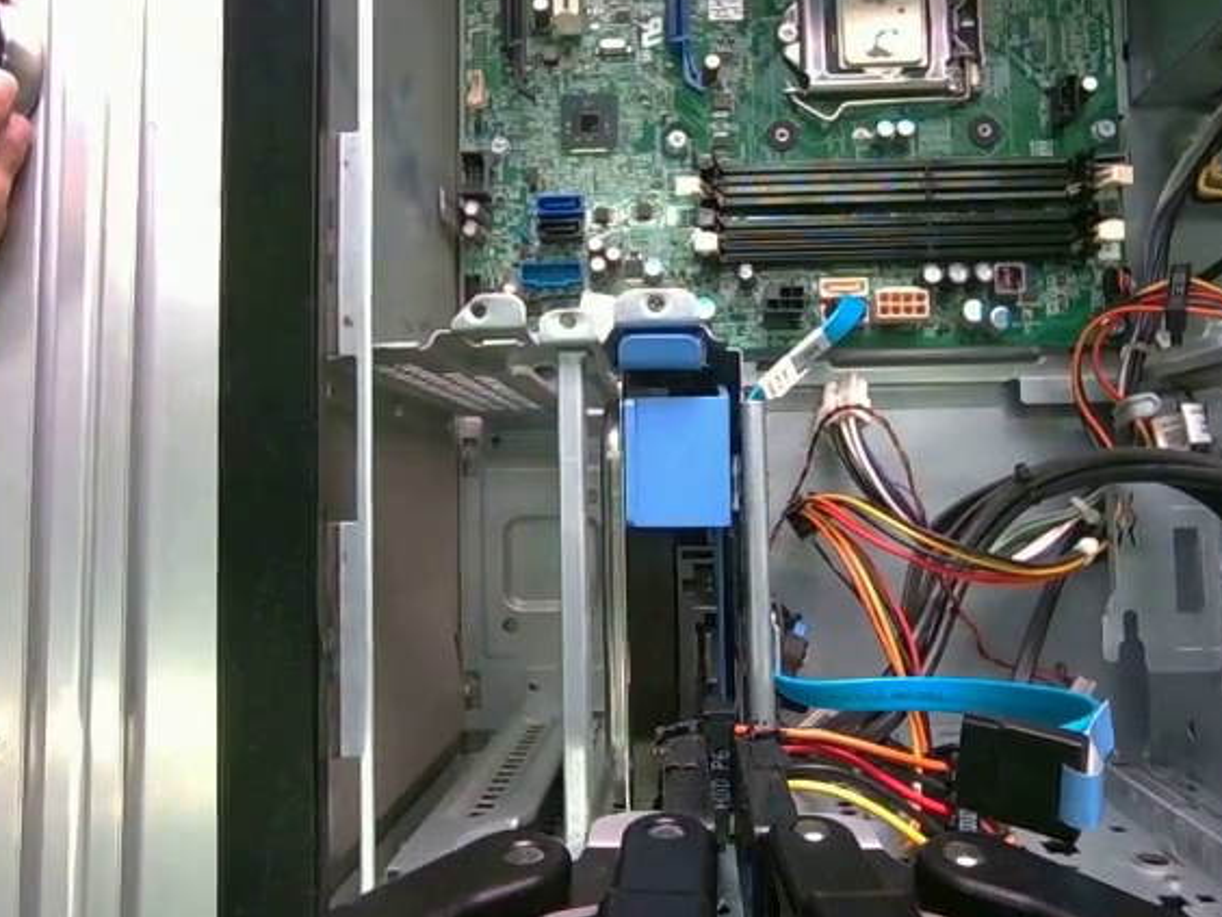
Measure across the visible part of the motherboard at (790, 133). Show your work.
Actual size ~ 24.7 cm
Edge pixels: (464, 133), (1119, 133)
Size in the image = 1119 - 464 = 655 px
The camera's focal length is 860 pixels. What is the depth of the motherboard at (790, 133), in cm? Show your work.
Distance = focal length * actual size / size in the image = 860 * 24.7 / 655 = 32.4 cm
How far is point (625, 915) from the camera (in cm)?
9.1
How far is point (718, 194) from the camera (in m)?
0.317
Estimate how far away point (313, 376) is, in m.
0.161
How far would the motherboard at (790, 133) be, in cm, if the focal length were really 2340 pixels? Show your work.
Distance = focal length * actual size / size in the image = 2340 * 24.7 / 655 = 88.2 cm
